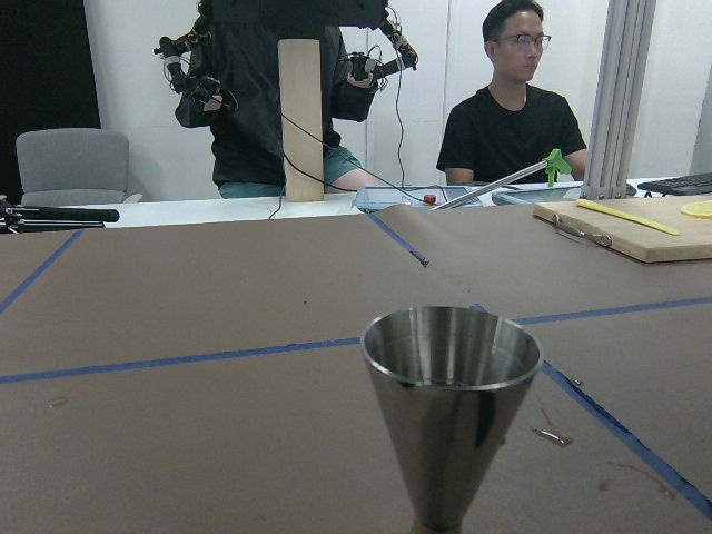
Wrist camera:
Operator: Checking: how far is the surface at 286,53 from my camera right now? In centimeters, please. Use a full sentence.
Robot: The surface at 286,53 sits 124.7 cm from the camera.
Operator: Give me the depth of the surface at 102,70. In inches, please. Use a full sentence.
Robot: Seen from the camera, the surface at 102,70 lies at a depth of 88.1 in.
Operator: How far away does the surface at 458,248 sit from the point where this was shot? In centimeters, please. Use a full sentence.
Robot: In camera coordinates, the surface at 458,248 has a depth of 61.6 cm.
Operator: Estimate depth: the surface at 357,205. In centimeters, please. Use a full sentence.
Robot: Relative to the camera, the surface at 357,205 sits at a depth of 120.1 cm.
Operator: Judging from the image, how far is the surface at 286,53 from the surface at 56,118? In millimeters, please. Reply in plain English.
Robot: Straight-line distance, the surface at 286,53 to the surface at 56,118: 1423 mm.
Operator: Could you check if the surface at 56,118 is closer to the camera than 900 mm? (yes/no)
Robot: No
